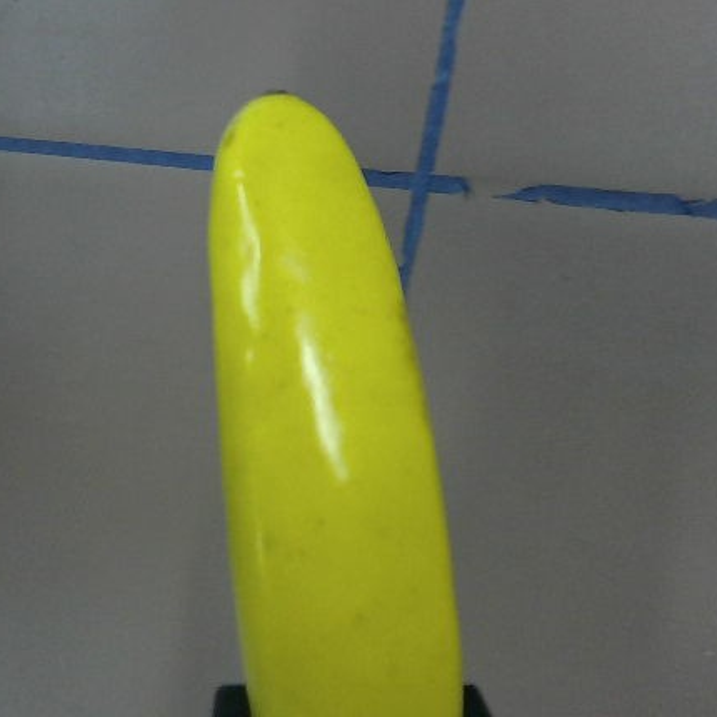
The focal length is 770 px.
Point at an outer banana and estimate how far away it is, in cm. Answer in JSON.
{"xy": [335, 516], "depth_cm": 12.1}
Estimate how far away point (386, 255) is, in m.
0.145
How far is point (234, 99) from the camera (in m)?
0.475
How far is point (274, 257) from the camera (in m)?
0.137
